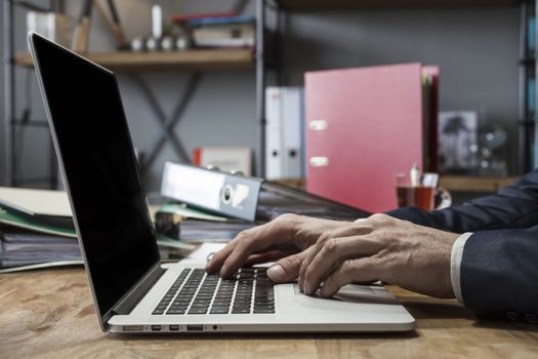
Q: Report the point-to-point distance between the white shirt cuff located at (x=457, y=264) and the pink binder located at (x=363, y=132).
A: A string stretched from the white shirt cuff located at (x=457, y=264) to the pink binder located at (x=363, y=132) would measure 83.7 centimetres.
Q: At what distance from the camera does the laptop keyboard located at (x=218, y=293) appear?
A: The camera sees the laptop keyboard located at (x=218, y=293) at a depth of 94.8 centimetres.
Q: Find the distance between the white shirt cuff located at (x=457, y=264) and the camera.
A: The range from the camera to the white shirt cuff located at (x=457, y=264) is 90.9 centimetres.
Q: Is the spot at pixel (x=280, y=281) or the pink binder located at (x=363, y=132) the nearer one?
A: In the depth comparison of the spot at pixel (x=280, y=281) and the pink binder located at (x=363, y=132), the closer one is the spot at pixel (x=280, y=281).
